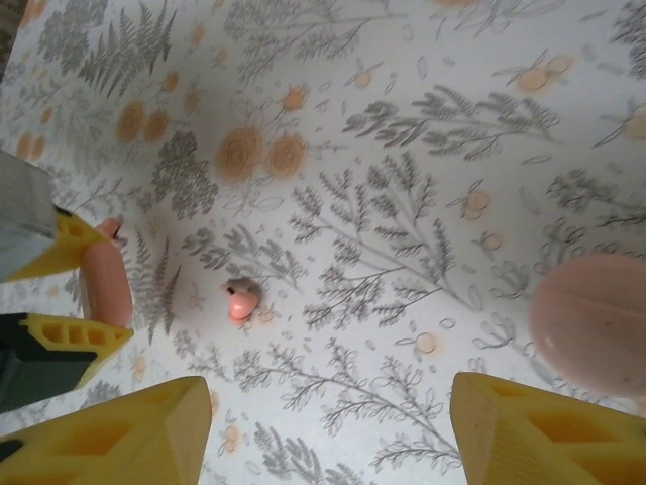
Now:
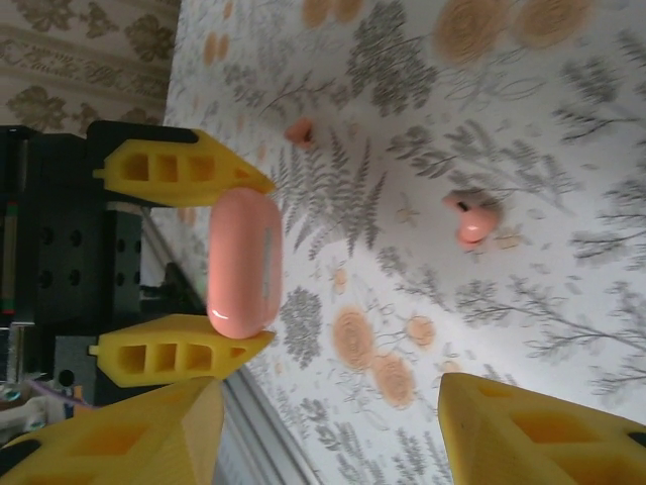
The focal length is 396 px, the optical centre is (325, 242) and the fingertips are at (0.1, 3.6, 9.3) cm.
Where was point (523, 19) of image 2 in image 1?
[270, 157]
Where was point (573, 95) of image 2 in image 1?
[299, 210]
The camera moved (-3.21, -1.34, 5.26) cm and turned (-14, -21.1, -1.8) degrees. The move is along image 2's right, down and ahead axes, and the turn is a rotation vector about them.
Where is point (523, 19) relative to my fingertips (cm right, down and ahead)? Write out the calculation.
Same point in image 1: (270, 157)
Lens distortion: small
Corrected for the turn = (270, 157) rotated by (14, 21.1, 1.8) degrees = (425, 44)
Disparity in x = 425 − 523 = -98 px
Pixels from centre = 425 − 325 = 100 px
Depth = (focal length × move right − pixels from centre × move ahead) ÷ disparity = (396 × (-3.21) − 100 × 5.26) ÷ (-98) = (-1271.16 − 526) ÷ (-98) = -1797.16 ÷ (-98) = 18.3 cm
Right of the camera ≈ 9.2 cm
Down from the camera ≈ -10.4 cm
From the fingertips = (right, down, depth) − fingertips = (9.2, -10.4, 18.3) − (0.1, 3.6, 9.3) = (9.1, -14.0, 9.0) cm
Between the fingers? no
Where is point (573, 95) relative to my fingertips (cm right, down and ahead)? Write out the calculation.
Same point in image 1: (299, 210)
Lens distortion: small
Corrected for the turn = (299, 210) rotated by (14, 21.1, 1.8) degrees = (455, 105)
Disparity in x = 455 − 573 = -118 px
Pixels from centre = 455 − 325 = 130 px
Depth = (focal length × move right − pixels from centre × move ahead) ÷ disparity = (396 × (-3.21) − 130 × 5.26) ÷ (-118) = (-1271.16 − 683.8) ÷ (-118) = -1954.96 ÷ (-118) = 16.6 cm
Right of the camera ≈ 10.6 cm
Down from the camera ≈ -6.2 cm
From the fingertips = (right, down, depth) − fingertips = (10.6, -6.2, 16.6) − (0.1, 3.6, 9.3) = (10.5, -9.8, 7.3) cm
Between the fingers? no
